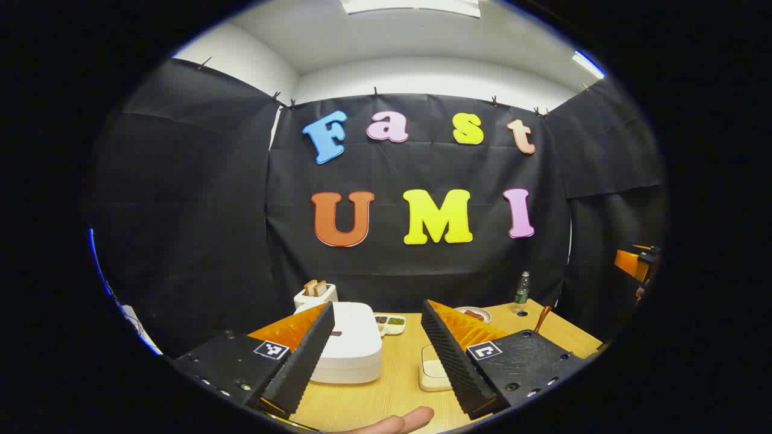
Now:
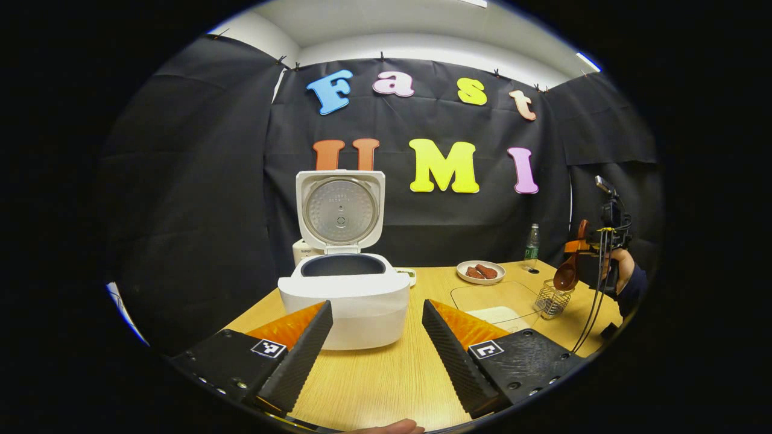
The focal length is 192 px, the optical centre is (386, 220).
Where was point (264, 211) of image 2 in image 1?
[268, 258]
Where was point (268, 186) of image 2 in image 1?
[270, 235]
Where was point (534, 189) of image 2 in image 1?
[530, 232]
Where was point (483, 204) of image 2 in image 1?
[476, 252]
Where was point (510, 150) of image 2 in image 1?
[506, 193]
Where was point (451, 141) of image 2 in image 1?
[445, 189]
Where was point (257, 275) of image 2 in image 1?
[264, 315]
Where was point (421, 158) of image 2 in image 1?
[415, 210]
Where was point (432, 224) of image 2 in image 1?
[425, 273]
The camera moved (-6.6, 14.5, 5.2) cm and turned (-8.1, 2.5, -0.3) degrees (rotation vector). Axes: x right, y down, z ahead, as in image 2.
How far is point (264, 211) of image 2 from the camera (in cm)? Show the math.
In image 1: (268, 258)
Lens distortion: too large to triangulate
Depth ≈ 76.4 cm
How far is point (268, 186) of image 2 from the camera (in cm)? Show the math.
In image 1: (270, 235)
Lens distortion: too large to triangulate
Depth ≈ 77.8 cm
